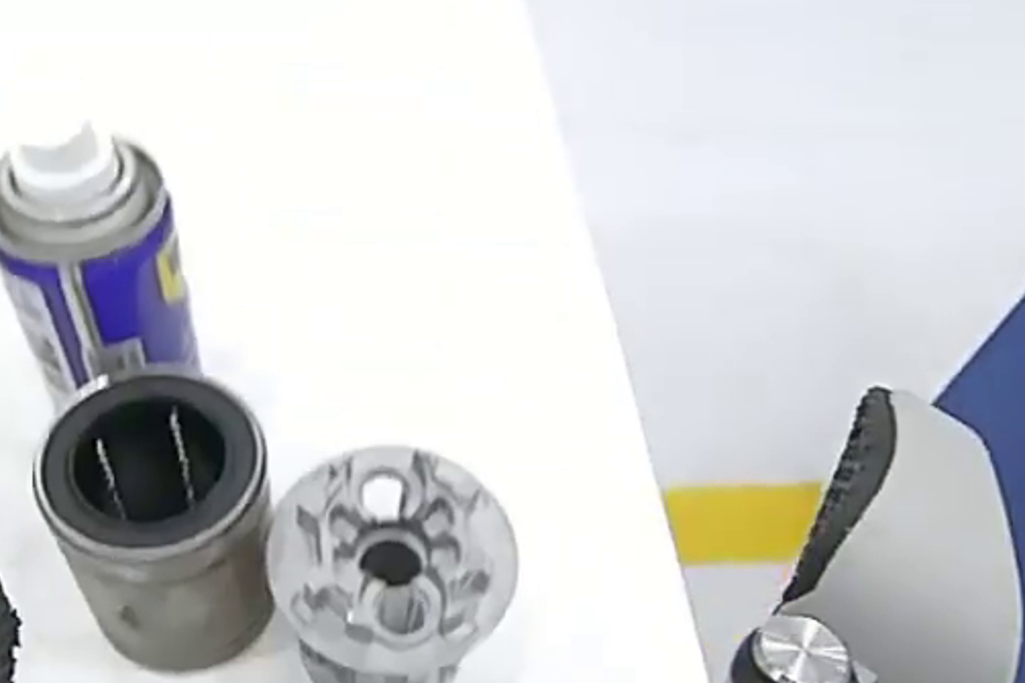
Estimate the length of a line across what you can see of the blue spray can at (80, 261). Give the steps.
Actual span: about 4.0 cm
Opposite edges: (3, 280), (177, 239)
Span in the image = sqrt((177 - 3)^2 + (280 - 239)^2) = 179 px
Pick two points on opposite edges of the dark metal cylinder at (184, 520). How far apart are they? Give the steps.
Actual span: about 4.4 cm
Opposite edges: (49, 525), (269, 518)
Span in the image = sqrt((269 - 49)^2 + (525 - 518)^2) = 220 px
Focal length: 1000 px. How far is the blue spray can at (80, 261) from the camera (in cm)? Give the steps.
Distance from the camera = focal length * actual span / span in the image = 1000 * 4.0 / 179 = 22.3 cm
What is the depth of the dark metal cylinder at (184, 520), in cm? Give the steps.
Distance from the camera = focal length * actual span / span in the image = 1000 * 4.4 / 220 = 20.0 cm
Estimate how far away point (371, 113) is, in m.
0.400
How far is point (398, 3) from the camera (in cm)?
44.4
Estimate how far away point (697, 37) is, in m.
1.581
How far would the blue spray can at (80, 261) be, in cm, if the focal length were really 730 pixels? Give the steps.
Distance from the camera = focal length * actual span / span in the image = 730 * 4.0 / 179 = 16.3 cm
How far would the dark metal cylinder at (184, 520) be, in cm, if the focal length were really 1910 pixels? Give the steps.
Distance from the camera = focal length * actual span / span in the image = 1910 * 4.4 / 220 = 38.2 cm
